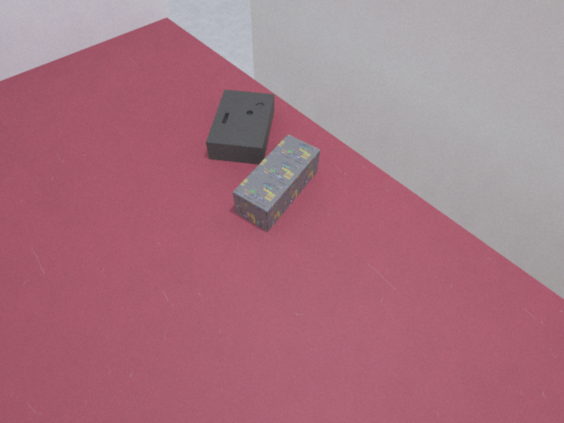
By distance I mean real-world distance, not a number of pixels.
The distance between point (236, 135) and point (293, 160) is 13.3 centimetres.
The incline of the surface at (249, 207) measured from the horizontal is 89 degrees.
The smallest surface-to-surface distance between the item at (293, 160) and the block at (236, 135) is 2.7 centimetres.
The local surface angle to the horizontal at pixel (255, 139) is 0 degrees.
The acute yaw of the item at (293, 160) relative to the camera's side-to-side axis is 56 degrees.
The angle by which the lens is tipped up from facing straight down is 35 degrees.
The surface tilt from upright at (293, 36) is 0 degrees.
